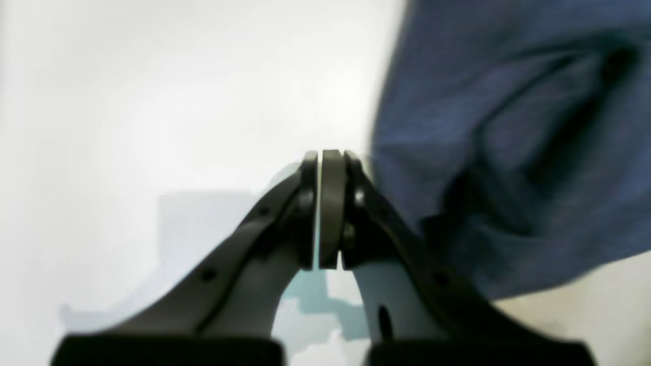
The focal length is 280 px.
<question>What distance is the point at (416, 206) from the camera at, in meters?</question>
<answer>0.140</answer>
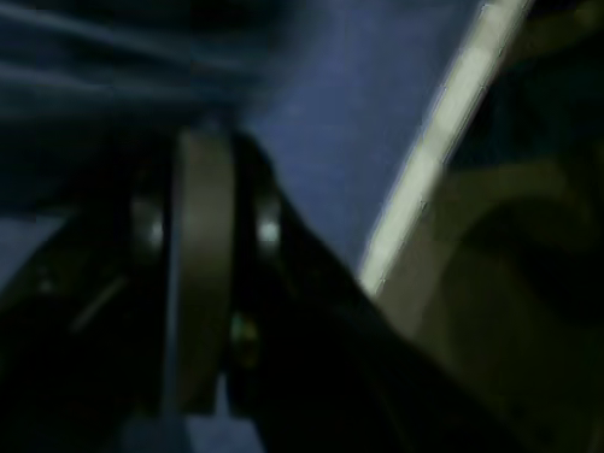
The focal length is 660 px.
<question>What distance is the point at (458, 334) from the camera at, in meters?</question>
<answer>1.359</answer>
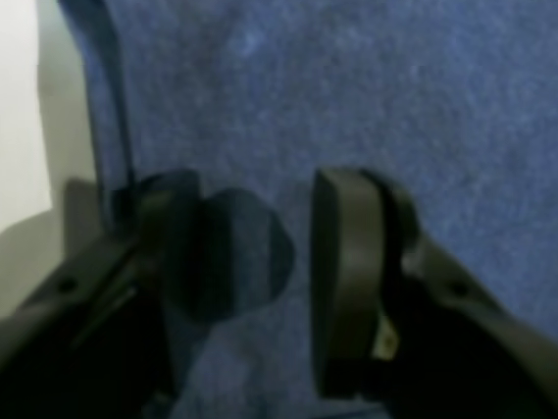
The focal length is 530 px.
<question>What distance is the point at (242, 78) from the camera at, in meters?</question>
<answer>0.129</answer>
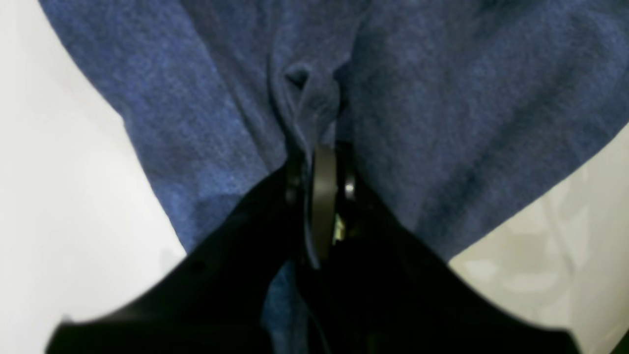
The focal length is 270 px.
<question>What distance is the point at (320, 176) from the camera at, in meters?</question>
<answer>0.094</answer>
